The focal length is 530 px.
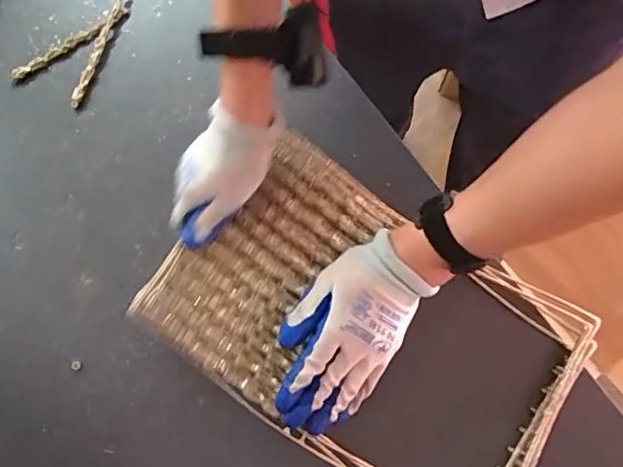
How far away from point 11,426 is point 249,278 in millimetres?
265

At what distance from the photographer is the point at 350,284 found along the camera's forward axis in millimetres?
444

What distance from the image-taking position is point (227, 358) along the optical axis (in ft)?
1.52

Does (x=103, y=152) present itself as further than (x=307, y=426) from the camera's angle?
Yes

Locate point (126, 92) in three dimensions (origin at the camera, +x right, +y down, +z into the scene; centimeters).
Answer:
(-20.7, -15.8, 58.5)

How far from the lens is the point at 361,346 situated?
443mm

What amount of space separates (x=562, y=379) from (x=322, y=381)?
0.677ft

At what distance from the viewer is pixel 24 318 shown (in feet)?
1.69

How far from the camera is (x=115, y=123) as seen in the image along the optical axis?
578mm

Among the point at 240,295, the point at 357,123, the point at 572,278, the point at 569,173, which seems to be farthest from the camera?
the point at 572,278

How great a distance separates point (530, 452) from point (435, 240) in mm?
204

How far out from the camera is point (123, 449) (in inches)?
19.51

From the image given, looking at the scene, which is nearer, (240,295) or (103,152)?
(240,295)

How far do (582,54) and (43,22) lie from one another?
605 millimetres

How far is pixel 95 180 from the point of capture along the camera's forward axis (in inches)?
22.10

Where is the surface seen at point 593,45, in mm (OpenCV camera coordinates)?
(286, -191, 572)

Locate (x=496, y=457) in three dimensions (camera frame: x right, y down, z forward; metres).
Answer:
(0.160, 0.195, 0.474)

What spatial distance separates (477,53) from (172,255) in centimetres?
43.2

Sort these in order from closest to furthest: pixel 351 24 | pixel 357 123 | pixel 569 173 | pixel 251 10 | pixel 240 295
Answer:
1. pixel 569 173
2. pixel 251 10
3. pixel 240 295
4. pixel 357 123
5. pixel 351 24

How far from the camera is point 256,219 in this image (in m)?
0.50

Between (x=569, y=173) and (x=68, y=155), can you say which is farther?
(x=68, y=155)

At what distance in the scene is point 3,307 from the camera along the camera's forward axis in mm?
521

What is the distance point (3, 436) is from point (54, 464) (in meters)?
0.05
